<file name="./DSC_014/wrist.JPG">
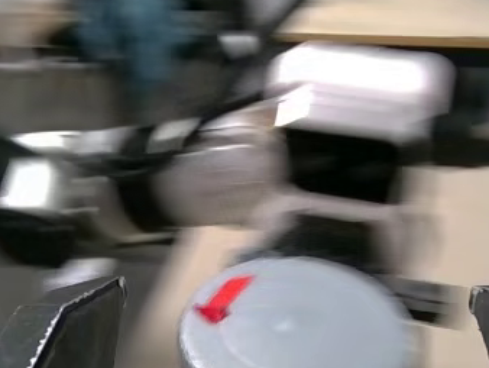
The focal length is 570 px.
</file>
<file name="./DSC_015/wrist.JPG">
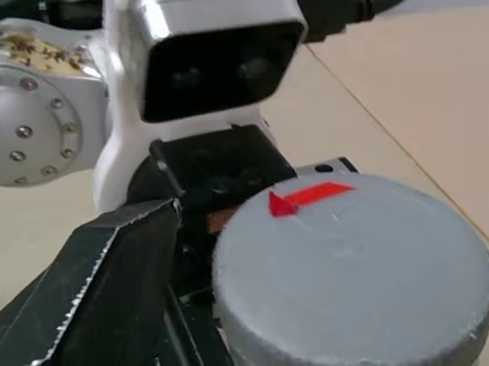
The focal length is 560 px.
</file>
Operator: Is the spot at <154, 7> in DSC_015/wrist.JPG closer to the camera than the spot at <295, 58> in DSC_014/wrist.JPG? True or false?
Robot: True.
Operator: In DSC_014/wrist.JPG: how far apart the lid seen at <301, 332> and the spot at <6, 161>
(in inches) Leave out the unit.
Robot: 10.3
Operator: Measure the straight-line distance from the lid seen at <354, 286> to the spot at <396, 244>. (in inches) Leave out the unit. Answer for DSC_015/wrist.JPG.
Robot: 0.5
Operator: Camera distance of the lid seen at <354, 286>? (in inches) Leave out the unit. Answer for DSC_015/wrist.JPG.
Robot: 3.4
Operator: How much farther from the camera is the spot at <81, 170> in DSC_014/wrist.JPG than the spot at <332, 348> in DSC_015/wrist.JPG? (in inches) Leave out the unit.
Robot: 9.3
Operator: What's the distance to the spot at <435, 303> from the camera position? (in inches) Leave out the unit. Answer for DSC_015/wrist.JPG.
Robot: 3.4
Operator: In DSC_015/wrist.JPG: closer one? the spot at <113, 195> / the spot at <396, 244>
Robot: spot at <396, 244>
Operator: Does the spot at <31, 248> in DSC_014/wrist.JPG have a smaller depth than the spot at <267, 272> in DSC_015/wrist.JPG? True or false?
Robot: False.
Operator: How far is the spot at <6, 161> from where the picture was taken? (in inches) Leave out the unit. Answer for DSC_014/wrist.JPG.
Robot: 12.6
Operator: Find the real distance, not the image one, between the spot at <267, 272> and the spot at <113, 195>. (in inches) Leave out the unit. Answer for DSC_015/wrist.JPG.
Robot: 4.0
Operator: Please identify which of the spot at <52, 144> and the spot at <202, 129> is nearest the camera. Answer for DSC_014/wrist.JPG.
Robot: spot at <202, 129>
